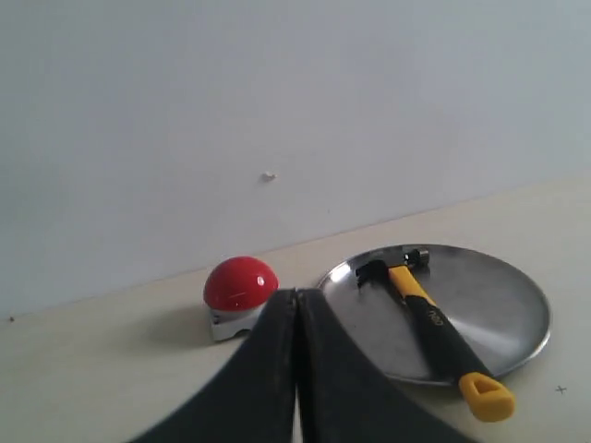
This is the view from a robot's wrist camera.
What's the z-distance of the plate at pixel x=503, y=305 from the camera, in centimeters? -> 53.5 centimeters
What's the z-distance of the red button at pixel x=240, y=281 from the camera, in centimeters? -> 54.0 centimeters
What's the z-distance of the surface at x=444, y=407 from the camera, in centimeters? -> 41.7 centimeters
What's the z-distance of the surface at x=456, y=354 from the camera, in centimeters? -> 41.0 centimeters
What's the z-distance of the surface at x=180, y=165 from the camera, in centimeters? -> 67.9 centimeters
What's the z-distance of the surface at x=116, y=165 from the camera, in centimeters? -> 65.5 centimeters
